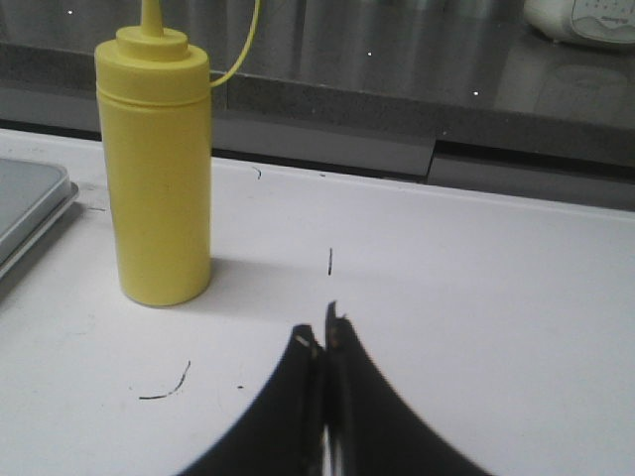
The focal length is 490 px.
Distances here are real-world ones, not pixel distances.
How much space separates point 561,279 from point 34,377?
1.317 ft

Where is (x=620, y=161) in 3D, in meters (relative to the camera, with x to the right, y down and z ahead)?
(0.318, -0.068, 0.513)

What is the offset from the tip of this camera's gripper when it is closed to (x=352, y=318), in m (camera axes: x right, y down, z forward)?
(0.024, 0.034, 0.235)

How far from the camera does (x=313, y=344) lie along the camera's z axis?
100 mm

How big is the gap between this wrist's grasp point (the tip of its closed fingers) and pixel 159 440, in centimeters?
18.1

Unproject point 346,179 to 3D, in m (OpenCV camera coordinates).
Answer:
(0.035, -0.051, 0.537)

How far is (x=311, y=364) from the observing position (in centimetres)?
9.1

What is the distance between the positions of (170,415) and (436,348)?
177 mm

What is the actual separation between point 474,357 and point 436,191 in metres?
0.239

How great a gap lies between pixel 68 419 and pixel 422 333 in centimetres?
22.5

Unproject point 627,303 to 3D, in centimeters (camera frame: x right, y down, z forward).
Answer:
(25.8, 6.4, 40.7)

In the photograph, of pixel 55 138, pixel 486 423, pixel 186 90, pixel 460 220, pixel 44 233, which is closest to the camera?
pixel 186 90

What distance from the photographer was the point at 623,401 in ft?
1.041

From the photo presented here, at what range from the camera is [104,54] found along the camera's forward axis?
26.1 cm

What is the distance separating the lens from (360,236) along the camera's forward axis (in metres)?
0.445

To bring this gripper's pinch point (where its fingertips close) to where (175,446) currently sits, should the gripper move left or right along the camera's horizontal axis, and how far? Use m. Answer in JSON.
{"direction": "left", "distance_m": 0.075}

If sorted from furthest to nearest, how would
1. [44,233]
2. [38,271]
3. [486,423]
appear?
[44,233], [38,271], [486,423]

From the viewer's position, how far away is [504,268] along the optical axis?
1.407 feet

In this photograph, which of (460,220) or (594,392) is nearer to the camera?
(594,392)

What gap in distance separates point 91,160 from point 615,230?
1.788 feet

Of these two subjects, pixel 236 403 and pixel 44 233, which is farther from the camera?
pixel 44 233

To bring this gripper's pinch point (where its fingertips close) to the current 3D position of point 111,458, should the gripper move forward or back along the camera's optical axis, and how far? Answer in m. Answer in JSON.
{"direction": "forward", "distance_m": 0.129}

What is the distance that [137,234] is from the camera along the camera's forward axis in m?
0.305

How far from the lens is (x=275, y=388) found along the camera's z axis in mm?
83

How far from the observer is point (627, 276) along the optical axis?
0.441 m

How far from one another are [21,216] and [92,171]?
0.486ft

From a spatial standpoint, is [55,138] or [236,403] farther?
[55,138]
